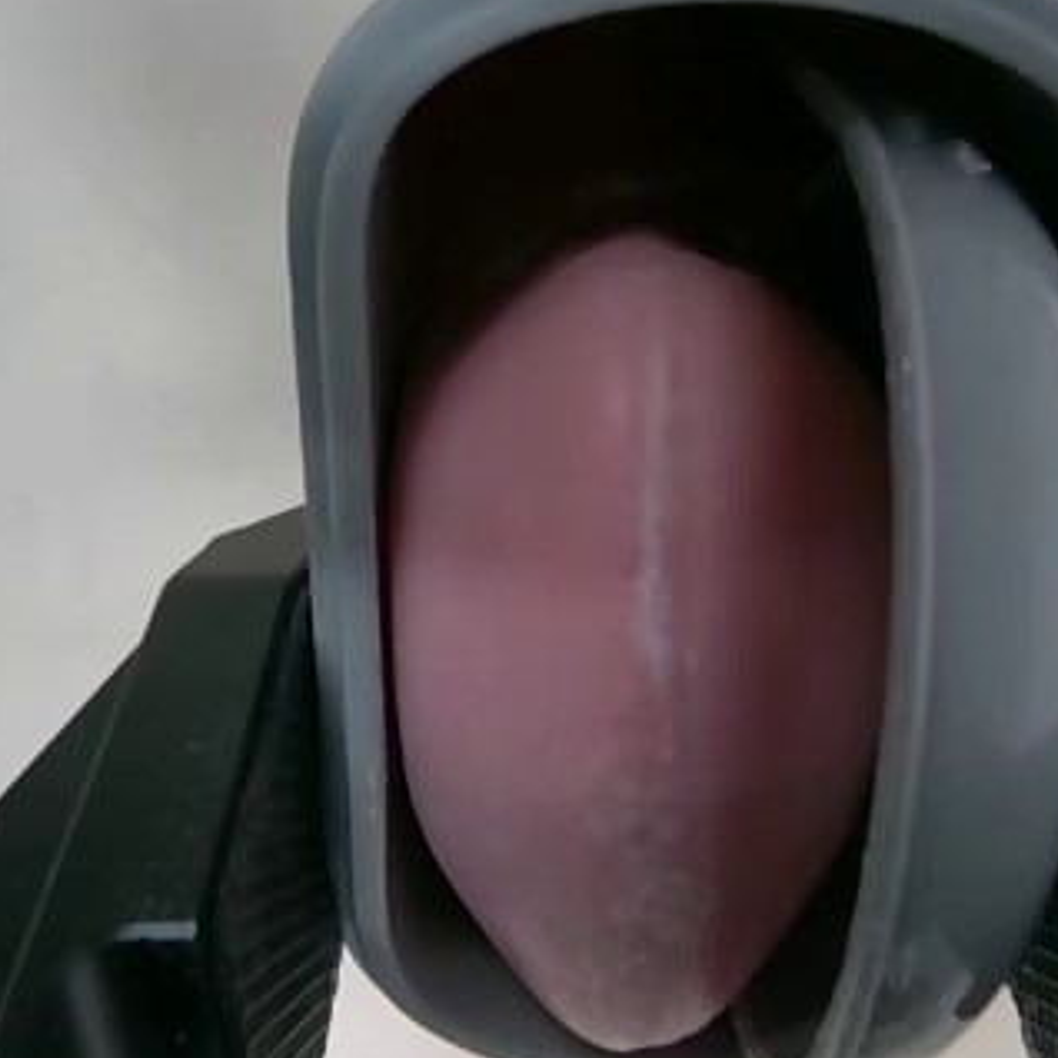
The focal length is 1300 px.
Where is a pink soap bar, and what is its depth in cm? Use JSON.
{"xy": [640, 477], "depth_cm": 5.5}
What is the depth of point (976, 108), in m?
0.06
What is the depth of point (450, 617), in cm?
6.0
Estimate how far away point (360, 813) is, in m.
0.07
